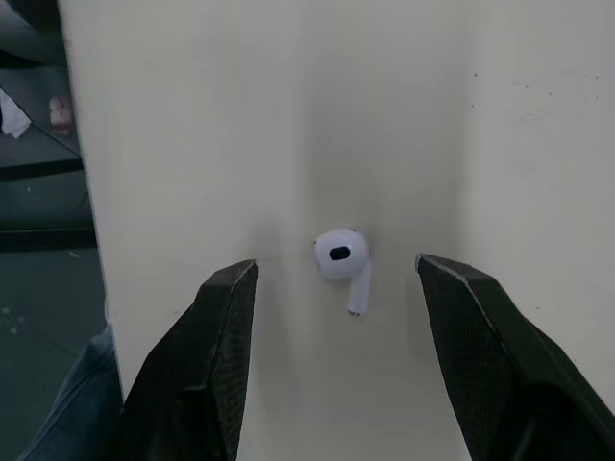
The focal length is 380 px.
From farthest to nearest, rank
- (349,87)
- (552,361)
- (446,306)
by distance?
(349,87) → (446,306) → (552,361)

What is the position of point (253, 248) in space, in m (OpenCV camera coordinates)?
(-0.020, 0.005, 0.129)

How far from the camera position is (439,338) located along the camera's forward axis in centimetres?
8.9

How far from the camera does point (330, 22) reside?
0.365 feet

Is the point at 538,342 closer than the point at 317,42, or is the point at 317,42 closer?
the point at 538,342

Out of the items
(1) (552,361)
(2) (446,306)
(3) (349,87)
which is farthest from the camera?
(3) (349,87)

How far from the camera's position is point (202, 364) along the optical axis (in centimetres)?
6.1

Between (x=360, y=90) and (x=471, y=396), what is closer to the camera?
(x=471, y=396)

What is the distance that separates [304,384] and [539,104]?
125mm

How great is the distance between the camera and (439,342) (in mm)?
89

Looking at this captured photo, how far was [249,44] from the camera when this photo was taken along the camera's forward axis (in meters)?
0.114

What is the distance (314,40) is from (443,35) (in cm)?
3.9

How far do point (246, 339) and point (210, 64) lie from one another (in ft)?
0.276

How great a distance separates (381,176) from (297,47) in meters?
0.048

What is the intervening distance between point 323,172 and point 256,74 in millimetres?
37

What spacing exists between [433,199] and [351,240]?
0.102 feet

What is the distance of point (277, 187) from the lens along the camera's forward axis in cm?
12.4

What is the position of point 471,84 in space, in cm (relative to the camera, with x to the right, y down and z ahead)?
(5.1, -4.7, 11.7)

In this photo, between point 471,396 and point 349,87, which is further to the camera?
point 349,87

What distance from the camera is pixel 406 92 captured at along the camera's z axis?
4.61 inches

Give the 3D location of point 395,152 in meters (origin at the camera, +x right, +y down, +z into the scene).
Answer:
(0.028, -0.026, 0.122)

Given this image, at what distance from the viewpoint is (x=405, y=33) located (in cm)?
11.2

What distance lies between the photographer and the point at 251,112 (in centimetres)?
11.9
